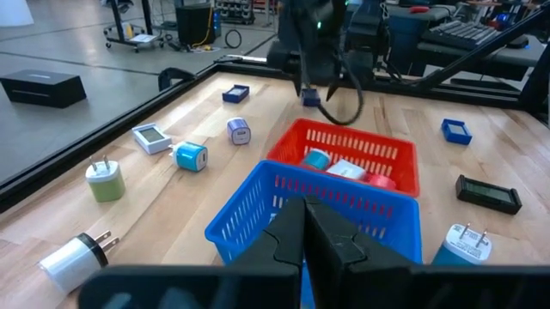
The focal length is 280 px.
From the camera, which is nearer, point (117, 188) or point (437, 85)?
point (117, 188)

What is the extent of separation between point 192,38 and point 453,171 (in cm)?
427.8

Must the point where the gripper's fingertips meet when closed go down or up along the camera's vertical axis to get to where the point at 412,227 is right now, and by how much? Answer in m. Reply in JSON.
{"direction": "down", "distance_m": 0.039}

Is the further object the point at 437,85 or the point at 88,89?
the point at 88,89

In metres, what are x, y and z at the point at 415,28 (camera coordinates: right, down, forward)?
(0.420, -0.391, 0.840)

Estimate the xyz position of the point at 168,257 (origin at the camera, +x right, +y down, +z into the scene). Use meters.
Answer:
(-0.098, 0.091, 0.251)

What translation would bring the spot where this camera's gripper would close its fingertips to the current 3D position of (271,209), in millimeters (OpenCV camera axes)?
(-16, 37, 189)

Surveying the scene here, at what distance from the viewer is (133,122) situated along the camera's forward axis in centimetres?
45.1

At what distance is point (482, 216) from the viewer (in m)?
0.316

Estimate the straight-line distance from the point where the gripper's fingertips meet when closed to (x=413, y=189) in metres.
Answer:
0.198

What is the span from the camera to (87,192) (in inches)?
12.37

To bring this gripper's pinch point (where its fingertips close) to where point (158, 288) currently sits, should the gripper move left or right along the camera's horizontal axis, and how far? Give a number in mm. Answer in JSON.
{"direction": "left", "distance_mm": 25}

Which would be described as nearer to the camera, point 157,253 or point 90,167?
point 157,253

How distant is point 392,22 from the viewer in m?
0.863

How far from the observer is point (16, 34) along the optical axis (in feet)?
13.404

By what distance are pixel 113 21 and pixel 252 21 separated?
2441 mm

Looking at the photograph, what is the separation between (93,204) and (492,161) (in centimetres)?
54.4

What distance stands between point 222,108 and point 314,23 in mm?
239

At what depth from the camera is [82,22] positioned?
16.257 ft

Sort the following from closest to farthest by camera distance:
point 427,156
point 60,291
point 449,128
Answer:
point 60,291, point 427,156, point 449,128

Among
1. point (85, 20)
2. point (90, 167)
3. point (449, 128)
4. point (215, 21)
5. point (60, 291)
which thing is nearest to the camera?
point (60, 291)

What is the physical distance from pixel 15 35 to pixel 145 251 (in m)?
5.620

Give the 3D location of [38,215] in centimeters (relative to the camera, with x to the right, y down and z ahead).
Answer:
(-24.6, 6.0, 28.3)

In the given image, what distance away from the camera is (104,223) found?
278 mm

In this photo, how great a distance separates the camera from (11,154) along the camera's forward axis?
173.0 centimetres

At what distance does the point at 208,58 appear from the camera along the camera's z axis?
3.693 meters

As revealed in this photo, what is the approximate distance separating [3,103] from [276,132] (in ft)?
9.834
